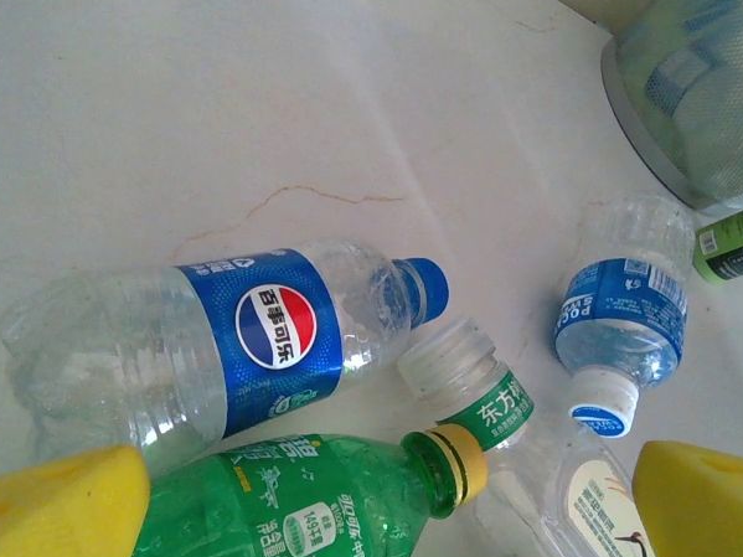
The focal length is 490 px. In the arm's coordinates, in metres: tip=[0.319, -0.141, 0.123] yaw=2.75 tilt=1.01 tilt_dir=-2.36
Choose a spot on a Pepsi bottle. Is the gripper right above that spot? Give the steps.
Pepsi bottle: at (231, 349)
Spot straight below the gripper: (291, 483)
Gap right in the image ≈ -0.020 m
Gap up in the image ≈ 0.036 m
Image right, in the arm's axes = (cos(yaw), sin(yaw)) = (cos(2.75), sin(2.75)) = (-0.924, 0.382)
Image up, in the arm's axes = (-sin(yaw), cos(yaw)) = (-0.382, -0.924)
Move = gap right · image right + gap up · image up = -0.020 · (-0.924, 0.382) + 0.036 · (-0.382, -0.924) = (0.005, -0.041) m
Goal = tip + move = (0.319, -0.141) + (0.005, -0.041) = (0.324, -0.182) m
Length of the move = √(0.005² + (-0.041)²) = 0.041 m
Lined up (within 0.02 m)? 0.041 ≥ 0.02, so no
